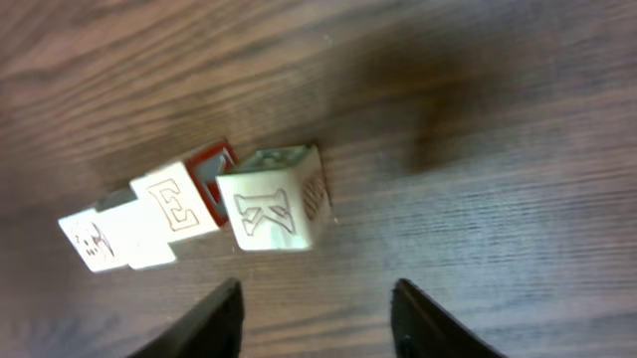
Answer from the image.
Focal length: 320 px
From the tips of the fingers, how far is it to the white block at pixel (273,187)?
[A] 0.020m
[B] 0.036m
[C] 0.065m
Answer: B
